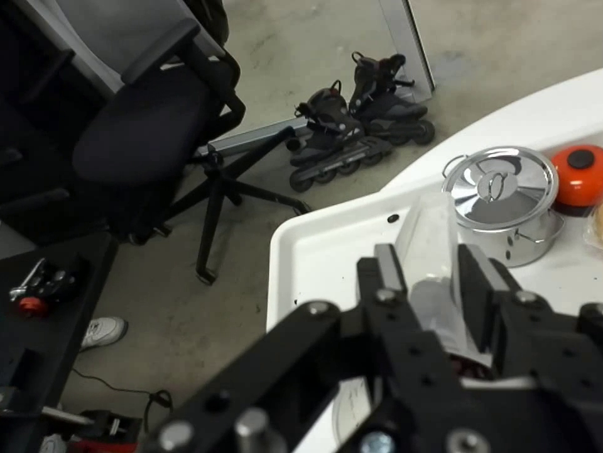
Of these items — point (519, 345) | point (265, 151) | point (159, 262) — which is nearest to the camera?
point (519, 345)

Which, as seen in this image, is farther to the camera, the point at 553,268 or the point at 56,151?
the point at 56,151

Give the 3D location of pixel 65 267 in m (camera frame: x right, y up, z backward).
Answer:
(-0.249, -0.044, -0.512)

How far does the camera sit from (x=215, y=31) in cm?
140.6

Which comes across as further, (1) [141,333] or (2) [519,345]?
(1) [141,333]

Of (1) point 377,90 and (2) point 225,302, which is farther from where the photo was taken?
(2) point 225,302

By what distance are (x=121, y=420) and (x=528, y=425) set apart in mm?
443

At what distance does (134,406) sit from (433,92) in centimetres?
150.8

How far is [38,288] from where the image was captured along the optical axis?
1.625ft

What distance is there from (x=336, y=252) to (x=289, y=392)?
43.5 centimetres

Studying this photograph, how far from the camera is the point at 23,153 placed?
5.345 feet

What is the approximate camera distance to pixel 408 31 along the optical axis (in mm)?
1471

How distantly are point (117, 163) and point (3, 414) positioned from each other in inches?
37.67

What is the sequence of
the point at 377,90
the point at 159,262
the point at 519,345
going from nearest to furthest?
the point at 519,345, the point at 377,90, the point at 159,262

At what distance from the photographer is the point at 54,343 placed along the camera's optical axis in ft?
1.529

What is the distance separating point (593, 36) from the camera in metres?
1.405

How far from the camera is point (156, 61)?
1081mm

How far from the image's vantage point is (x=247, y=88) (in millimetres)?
2271

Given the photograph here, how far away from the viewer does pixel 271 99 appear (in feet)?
6.919

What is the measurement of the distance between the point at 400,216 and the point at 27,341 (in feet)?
1.328

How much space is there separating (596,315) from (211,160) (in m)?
1.479

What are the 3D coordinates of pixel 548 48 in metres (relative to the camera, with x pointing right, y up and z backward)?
(0.818, 0.592, -1.468)

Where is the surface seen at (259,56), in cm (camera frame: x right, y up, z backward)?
(-21.1, 87.4, -239.7)
